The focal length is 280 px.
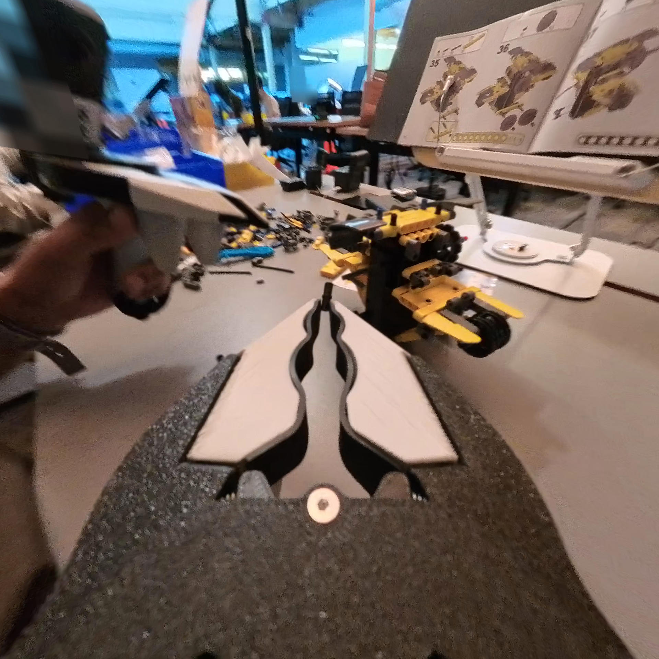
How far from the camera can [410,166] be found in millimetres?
4459

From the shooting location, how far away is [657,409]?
21.8 centimetres

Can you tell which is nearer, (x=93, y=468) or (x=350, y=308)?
(x=93, y=468)

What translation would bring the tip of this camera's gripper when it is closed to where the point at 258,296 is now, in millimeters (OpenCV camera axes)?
(-93, -29, 212)

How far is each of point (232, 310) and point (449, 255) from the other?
25.0 centimetres

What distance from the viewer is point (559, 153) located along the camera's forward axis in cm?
27.8

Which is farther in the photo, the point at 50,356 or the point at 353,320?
the point at 50,356

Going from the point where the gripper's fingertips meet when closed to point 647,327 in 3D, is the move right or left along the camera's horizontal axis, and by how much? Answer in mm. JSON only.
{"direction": "right", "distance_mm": 336}

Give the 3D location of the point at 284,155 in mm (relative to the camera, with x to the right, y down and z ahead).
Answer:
(-708, -2748, 4370)

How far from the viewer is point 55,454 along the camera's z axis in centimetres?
20.6

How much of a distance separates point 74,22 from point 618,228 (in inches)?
138.20

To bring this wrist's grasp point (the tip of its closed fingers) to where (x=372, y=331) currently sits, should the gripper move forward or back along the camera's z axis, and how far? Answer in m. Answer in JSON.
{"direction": "back", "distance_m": 0.044}

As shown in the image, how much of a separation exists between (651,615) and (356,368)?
0.20m

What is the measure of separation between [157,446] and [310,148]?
4.11 meters

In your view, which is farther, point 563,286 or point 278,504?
point 563,286

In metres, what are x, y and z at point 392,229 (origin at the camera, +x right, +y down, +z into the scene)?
(0.047, -0.075, 0.207)

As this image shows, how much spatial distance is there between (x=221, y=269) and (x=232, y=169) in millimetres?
553

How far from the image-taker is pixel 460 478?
0.198 ft

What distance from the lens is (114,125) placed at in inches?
74.86

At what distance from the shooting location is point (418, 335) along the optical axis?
0.828 ft

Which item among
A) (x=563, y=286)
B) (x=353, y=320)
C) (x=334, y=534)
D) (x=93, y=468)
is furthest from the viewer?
(x=563, y=286)

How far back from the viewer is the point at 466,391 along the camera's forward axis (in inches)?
9.35

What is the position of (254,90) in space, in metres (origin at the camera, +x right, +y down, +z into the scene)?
(-0.379, -1.213, 1.405)

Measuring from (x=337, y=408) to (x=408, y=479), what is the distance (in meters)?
0.17

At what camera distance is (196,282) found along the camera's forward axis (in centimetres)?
38.9

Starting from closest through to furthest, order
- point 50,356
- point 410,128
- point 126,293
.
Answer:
point 126,293 < point 50,356 < point 410,128

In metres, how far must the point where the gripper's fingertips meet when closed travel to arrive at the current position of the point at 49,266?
0.20
